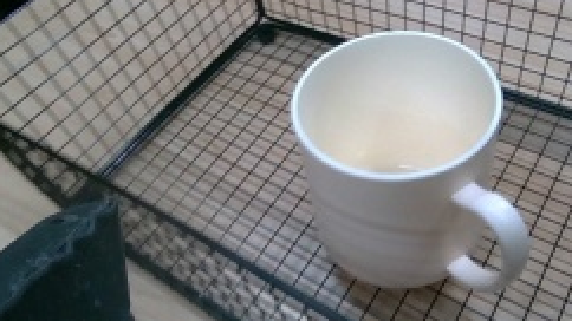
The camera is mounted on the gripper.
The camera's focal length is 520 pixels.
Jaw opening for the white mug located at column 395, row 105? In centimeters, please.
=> That'd be about 7.1 centimeters.
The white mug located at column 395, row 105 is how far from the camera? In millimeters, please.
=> The depth is 246 millimeters.
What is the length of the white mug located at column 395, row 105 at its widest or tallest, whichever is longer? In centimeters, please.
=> Around 11.1 centimeters, longest side.
